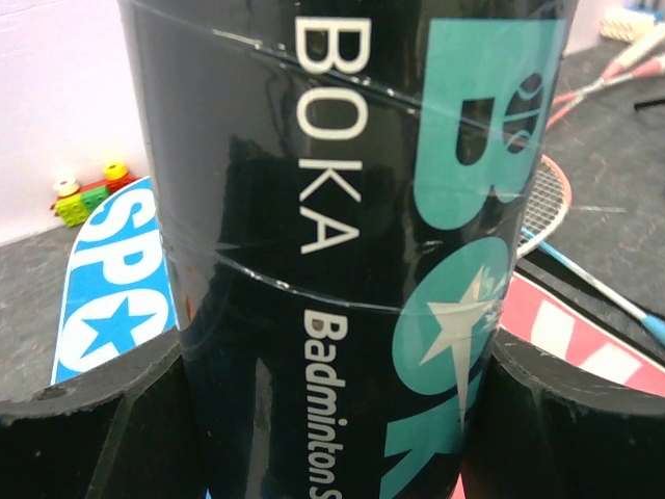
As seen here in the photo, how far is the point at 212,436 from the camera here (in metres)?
0.091

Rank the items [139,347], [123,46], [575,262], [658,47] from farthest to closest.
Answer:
[658,47] > [123,46] > [575,262] > [139,347]

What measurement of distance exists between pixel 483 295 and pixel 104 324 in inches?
17.50

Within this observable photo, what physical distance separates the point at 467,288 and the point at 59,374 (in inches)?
17.21

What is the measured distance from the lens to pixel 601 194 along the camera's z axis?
0.472 metres

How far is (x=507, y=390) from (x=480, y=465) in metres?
0.027

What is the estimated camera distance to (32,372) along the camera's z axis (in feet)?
1.403

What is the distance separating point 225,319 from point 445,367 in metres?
0.037

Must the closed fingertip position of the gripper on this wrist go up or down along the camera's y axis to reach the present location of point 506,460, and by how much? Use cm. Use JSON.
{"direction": "down", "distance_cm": 2.2}

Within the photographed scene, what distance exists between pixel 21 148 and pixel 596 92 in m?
0.767

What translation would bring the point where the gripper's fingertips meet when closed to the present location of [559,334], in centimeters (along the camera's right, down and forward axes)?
(17.8, 4.8, 20.0)

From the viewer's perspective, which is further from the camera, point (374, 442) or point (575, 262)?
point (575, 262)

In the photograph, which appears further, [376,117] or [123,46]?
[123,46]

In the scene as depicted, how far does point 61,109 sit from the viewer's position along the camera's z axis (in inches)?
21.74

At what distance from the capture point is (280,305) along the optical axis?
67mm

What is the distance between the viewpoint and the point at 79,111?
1.836ft

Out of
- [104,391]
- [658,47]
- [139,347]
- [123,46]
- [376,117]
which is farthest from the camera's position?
[658,47]

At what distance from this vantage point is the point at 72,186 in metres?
0.593

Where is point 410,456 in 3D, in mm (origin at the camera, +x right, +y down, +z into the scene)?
(14, 38, 81)

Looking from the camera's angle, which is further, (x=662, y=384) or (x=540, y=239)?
(x=540, y=239)

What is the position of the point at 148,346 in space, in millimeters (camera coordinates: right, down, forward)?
(-41, 22, 101)

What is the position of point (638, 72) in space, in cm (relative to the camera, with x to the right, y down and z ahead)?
(42.0, -24.3, 60.0)

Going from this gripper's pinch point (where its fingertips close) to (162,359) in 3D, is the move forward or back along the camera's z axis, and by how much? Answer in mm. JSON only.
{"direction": "back", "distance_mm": 56}

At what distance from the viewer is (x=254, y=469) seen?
8.7cm

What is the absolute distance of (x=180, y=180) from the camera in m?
0.067

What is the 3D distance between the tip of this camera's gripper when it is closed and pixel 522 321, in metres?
0.266
